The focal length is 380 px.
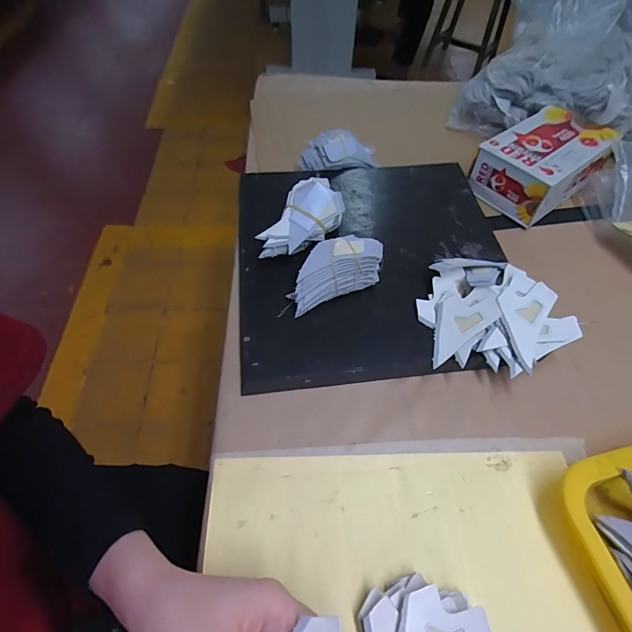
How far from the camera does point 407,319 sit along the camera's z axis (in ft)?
1.296

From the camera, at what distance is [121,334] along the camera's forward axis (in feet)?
3.829

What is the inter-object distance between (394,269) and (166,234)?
108.5 cm

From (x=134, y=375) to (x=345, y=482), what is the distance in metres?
0.951

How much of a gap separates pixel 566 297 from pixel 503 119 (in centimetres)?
30.2

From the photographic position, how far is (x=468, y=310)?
0.379 meters

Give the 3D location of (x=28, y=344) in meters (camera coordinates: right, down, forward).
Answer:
(-0.217, 0.021, 0.289)

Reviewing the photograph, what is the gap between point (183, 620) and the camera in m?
0.220

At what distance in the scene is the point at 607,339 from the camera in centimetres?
41.4

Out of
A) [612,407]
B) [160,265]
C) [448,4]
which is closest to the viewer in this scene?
[612,407]

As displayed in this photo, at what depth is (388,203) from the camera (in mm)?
482

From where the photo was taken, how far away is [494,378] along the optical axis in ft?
1.267

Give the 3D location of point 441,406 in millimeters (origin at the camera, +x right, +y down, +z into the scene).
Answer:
(121, 87, 370)

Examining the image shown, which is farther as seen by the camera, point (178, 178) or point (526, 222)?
point (178, 178)

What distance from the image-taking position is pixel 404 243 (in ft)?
1.489

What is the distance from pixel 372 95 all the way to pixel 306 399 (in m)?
0.546

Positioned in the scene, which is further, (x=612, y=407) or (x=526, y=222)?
(x=526, y=222)

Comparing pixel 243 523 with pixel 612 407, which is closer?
pixel 243 523

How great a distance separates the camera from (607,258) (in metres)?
0.469

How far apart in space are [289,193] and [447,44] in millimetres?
2006

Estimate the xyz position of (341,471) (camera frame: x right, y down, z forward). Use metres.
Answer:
(0.022, 0.135, 0.335)

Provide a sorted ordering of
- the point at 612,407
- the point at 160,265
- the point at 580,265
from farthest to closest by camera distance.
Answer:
the point at 160,265, the point at 580,265, the point at 612,407

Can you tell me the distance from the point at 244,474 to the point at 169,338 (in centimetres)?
92.8
